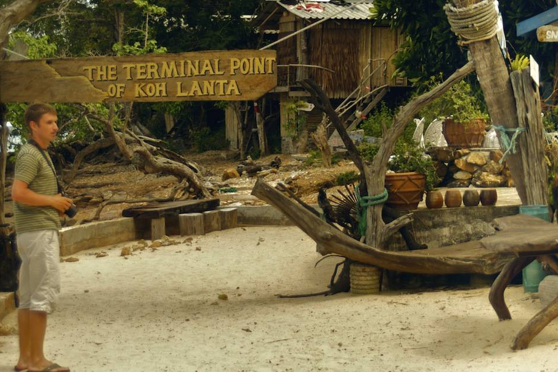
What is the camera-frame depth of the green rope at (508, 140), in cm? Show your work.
Edge pixels: (492, 128), (524, 128)
True size parallel to the image plane ≈ 30.2 cm
Size in the image = 524 − 492 = 32 px
Focal length ≈ 860 px
Depth = focal length × true size / size in the image = 860 × 30.2 / 32 = 811.6 cm
